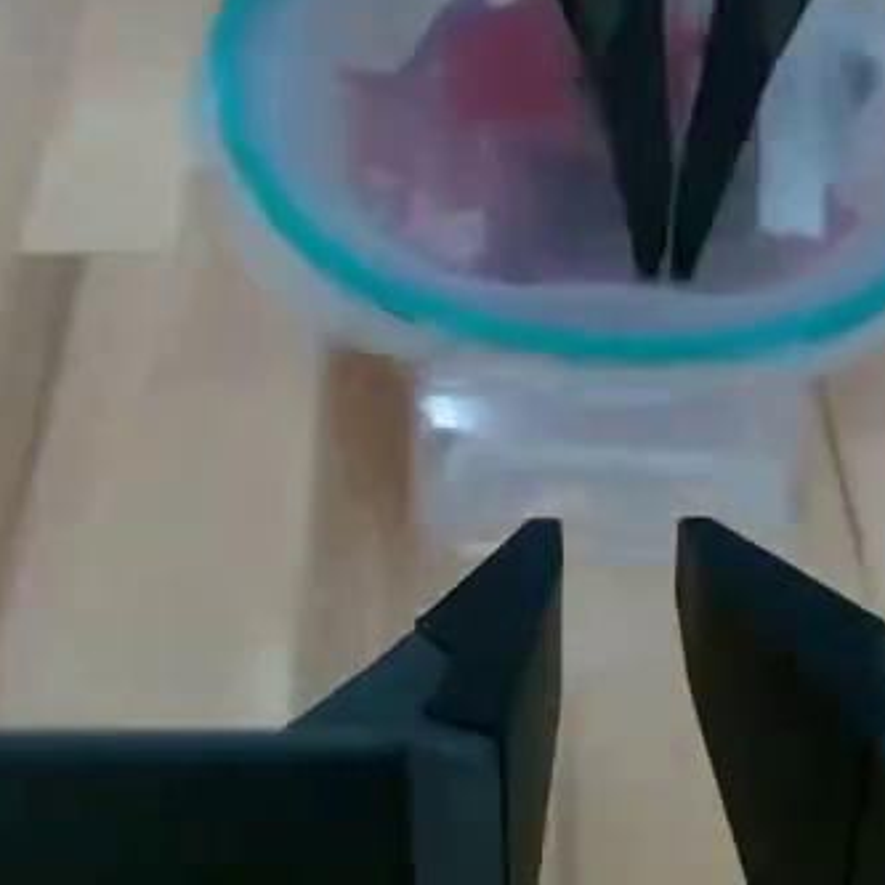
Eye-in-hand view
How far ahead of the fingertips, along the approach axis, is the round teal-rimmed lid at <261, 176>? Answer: Something like 6.7 centimeters.
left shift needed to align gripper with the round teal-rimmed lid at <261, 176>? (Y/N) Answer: Y.
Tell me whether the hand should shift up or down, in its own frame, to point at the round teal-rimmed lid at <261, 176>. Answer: Shift up.
